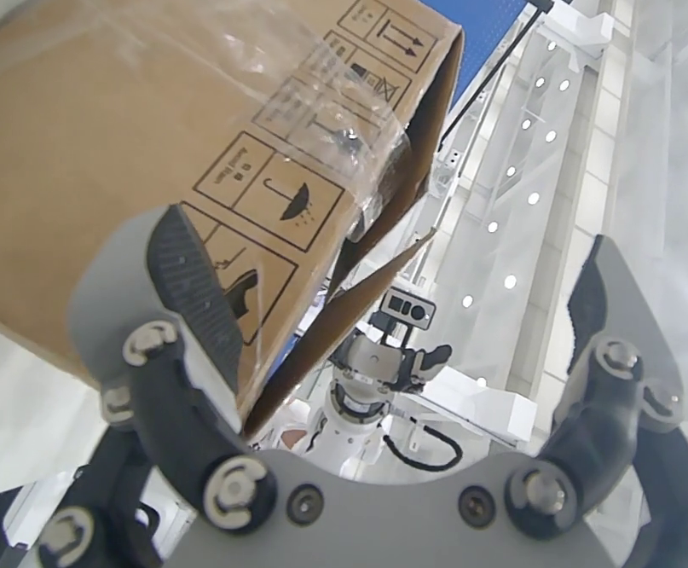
<question>Depth reading at the spot at pixel (672, 389) in centimeters?</question>
<answer>Maybe 7.1 cm.</answer>
<question>Depth reading at the spot at pixel (253, 510) in centimeters?</question>
<answer>Maybe 7.0 cm.</answer>
<question>Depth reading at the spot at pixel (273, 535) in centimeters?</question>
<answer>Maybe 7.0 cm.</answer>
<question>Depth reading at the spot at pixel (31, 91) in centimeters?</question>
<answer>Maybe 15.5 cm.</answer>
<question>Depth reading at the spot at pixel (603, 437) in centimeters?</question>
<answer>Maybe 6.6 cm.</answer>
